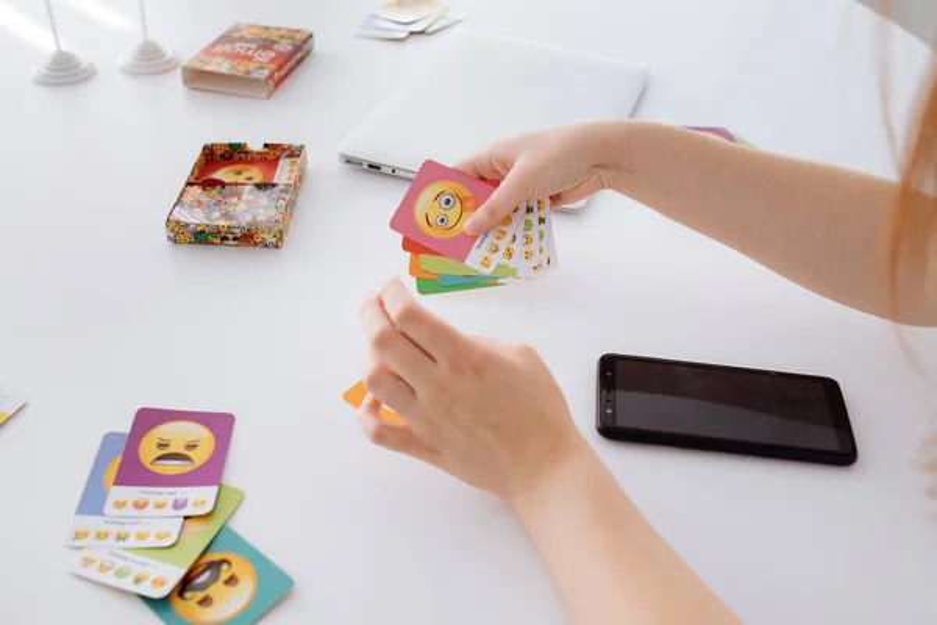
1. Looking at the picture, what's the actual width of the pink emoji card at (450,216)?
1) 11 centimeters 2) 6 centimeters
2
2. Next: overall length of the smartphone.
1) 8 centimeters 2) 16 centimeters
2
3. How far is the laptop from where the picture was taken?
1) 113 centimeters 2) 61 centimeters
1
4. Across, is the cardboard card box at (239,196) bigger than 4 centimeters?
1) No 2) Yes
2
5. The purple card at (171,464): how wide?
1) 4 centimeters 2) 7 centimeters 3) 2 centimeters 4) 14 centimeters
2
